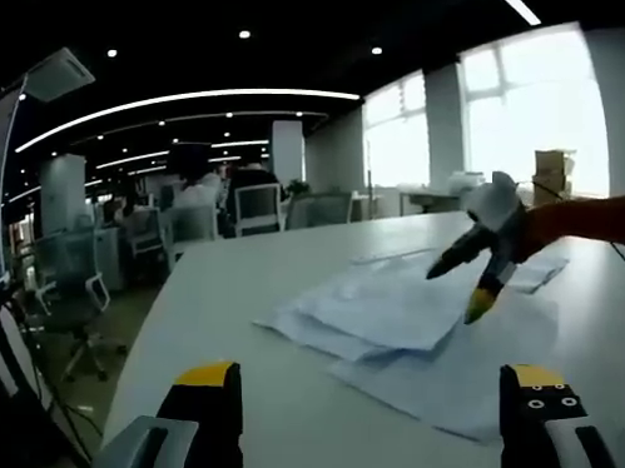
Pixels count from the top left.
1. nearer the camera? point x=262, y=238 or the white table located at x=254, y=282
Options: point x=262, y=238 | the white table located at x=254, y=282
the white table located at x=254, y=282
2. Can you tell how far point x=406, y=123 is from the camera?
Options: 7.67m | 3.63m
3.63m
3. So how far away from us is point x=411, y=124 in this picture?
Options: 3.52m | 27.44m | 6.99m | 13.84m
3.52m
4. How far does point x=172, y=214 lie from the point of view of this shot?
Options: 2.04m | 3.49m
2.04m
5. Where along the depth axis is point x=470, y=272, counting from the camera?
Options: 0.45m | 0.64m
0.45m
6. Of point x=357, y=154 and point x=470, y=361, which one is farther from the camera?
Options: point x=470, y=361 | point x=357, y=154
point x=357, y=154
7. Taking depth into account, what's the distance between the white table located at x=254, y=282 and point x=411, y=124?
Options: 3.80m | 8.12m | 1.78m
3.80m
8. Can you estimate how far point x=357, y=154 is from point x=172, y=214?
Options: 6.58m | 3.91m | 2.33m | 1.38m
3.91m
